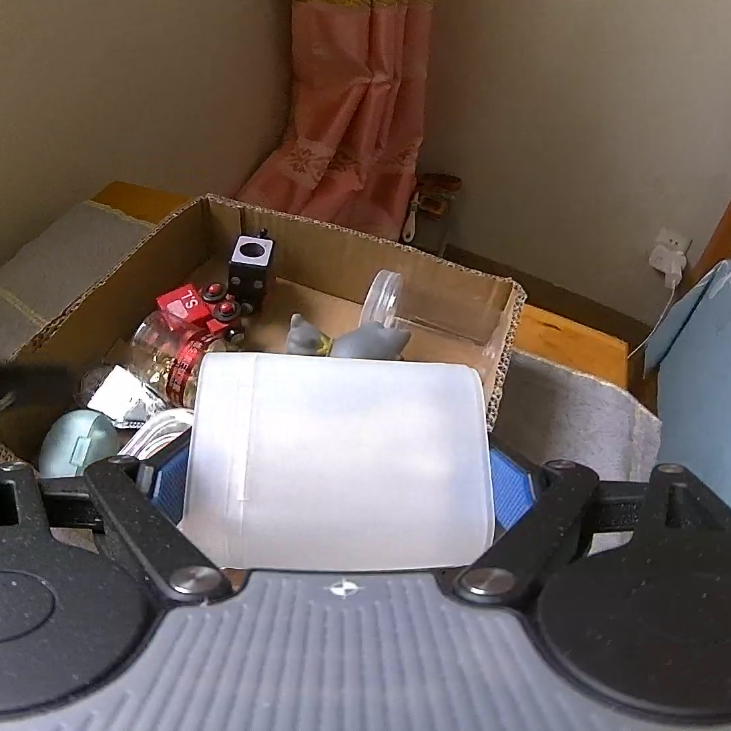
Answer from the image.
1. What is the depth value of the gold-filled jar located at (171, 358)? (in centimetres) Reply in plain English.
The gold-filled jar located at (171, 358) lies at roughly 29.5 centimetres from the camera.
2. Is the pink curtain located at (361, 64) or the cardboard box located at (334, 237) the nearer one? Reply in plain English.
Comparing the pink curtain located at (361, 64) with the cardboard box located at (334, 237), the nearer to the camera is the cardboard box.
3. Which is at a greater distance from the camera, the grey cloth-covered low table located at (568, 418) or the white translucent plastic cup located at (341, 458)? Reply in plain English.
In this photo, of the grey cloth-covered low table located at (568, 418) and the white translucent plastic cup located at (341, 458), the more distant one is the grey cloth-covered low table.
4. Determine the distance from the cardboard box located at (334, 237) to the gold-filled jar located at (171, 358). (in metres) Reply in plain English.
The real-world distance between the cardboard box located at (334, 237) and the gold-filled jar located at (171, 358) is approximately 0.142 metres.
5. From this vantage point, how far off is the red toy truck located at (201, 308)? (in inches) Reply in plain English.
The camera is separated from the red toy truck located at (201, 308) by 12.7 inches.
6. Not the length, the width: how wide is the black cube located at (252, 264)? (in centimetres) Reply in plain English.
A grasp on the black cube located at (252, 264) requires a jaw opening of about 2.8 centimetres.
